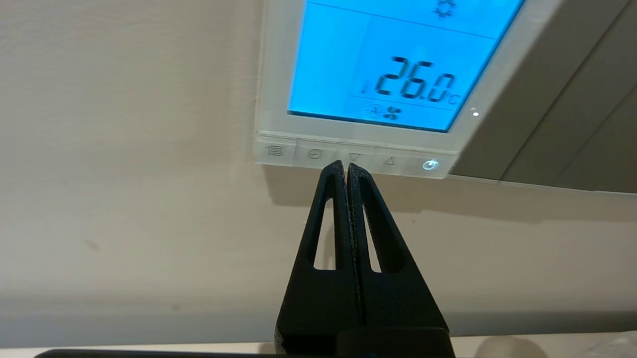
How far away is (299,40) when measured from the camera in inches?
4.00

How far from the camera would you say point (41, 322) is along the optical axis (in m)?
0.25

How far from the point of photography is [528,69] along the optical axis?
4.72 inches

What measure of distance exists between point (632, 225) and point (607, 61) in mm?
171

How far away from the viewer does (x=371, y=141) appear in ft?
0.43

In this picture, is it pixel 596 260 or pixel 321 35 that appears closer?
pixel 321 35

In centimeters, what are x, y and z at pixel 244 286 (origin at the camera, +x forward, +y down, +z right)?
(23.8, 7.6, -5.6)

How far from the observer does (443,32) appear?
10.4 cm

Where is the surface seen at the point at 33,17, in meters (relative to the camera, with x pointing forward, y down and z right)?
(0.106, -0.055, -0.095)

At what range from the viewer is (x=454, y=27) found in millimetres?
103

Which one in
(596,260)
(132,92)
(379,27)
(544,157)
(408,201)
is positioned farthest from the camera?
(596,260)

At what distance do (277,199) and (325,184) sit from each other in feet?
0.22

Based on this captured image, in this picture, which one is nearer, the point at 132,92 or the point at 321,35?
the point at 321,35

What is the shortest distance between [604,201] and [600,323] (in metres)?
0.24

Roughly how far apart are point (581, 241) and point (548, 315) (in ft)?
0.45

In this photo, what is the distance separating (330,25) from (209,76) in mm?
53

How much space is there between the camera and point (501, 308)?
0.30m

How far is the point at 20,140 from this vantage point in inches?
5.46

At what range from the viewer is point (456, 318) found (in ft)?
1.01

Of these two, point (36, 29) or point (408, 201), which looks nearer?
point (36, 29)

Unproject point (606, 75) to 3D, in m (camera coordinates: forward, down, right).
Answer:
(0.124, -0.042, 0.111)

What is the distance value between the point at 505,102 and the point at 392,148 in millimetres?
48

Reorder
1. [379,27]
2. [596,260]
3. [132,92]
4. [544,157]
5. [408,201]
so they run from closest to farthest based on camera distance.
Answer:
[379,27], [132,92], [544,157], [408,201], [596,260]
